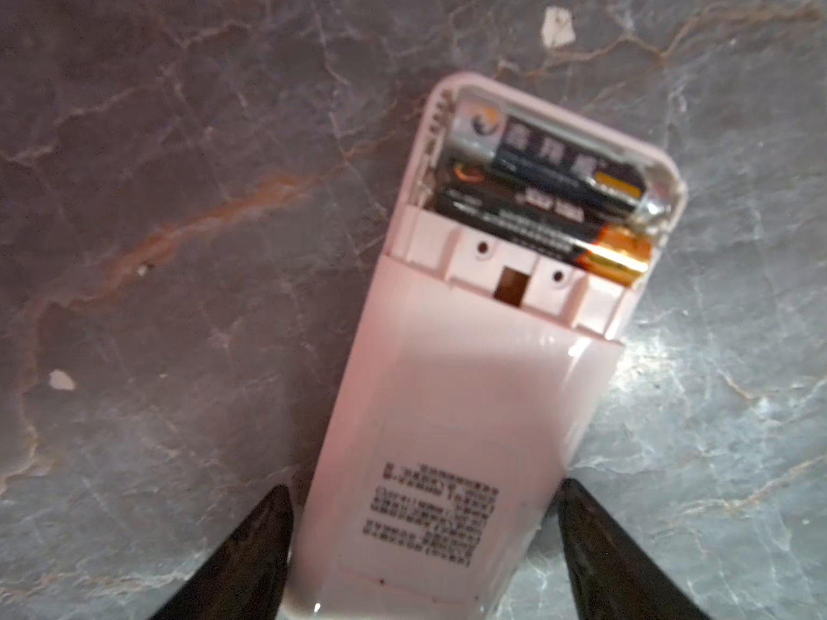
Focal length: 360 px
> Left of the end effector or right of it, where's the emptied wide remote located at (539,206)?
Right, judging by the image.
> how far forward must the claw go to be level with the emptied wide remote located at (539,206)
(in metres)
About 0.007 m along the axis.
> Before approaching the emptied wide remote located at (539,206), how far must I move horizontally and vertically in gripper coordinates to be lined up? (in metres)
It's 0.022 m to the right and 0.071 m up in the gripper's frame.
